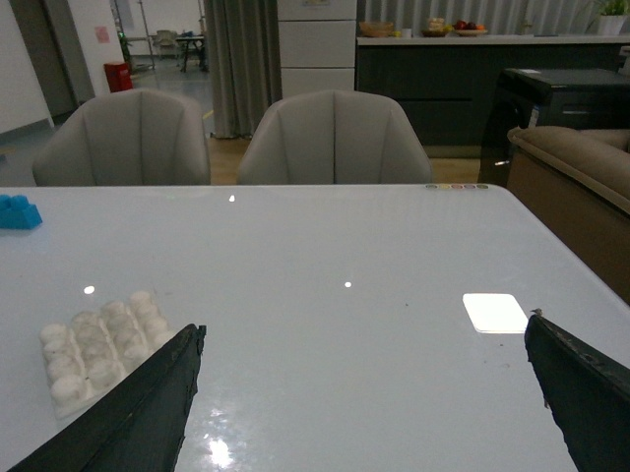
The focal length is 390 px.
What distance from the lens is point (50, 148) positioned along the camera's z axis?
105.2cm

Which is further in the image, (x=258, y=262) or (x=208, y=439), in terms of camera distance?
(x=258, y=262)

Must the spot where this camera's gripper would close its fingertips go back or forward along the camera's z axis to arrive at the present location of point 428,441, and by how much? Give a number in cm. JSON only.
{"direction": "forward", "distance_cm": 25.8}

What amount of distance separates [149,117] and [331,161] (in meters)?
0.495

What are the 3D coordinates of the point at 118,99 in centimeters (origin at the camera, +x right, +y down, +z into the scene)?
(-52.5, -37.6, 103.6)

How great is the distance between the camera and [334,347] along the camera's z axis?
18.12 inches

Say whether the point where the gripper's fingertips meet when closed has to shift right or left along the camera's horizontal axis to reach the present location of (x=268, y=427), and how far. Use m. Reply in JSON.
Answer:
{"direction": "left", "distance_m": 0.053}

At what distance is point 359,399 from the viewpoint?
0.397m

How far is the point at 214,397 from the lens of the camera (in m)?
0.399

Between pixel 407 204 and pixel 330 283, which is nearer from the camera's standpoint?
pixel 330 283

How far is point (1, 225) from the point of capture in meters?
0.727

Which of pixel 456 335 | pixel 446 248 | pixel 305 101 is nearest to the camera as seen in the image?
pixel 456 335

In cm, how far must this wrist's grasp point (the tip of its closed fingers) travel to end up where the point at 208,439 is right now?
32.3

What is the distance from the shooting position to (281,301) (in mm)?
538

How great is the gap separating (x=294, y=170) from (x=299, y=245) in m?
0.394

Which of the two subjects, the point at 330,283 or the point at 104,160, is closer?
the point at 330,283

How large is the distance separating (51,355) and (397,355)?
1.227ft

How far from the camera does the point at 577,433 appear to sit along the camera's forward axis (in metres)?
0.083

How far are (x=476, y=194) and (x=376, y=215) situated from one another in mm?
249

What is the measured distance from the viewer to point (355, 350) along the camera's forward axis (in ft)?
1.499

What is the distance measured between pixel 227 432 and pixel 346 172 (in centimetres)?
74.7

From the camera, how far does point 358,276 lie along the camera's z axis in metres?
0.587

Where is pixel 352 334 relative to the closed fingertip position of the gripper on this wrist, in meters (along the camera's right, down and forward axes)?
(0.038, 0.093, 0.380)

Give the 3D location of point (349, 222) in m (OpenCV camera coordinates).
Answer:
(0.065, -0.034, 0.739)

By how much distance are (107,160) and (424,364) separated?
1.001 metres

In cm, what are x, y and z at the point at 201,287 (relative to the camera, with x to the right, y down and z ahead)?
(-16.5, 6.8, 56.7)

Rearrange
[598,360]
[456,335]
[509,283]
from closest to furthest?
[598,360], [456,335], [509,283]
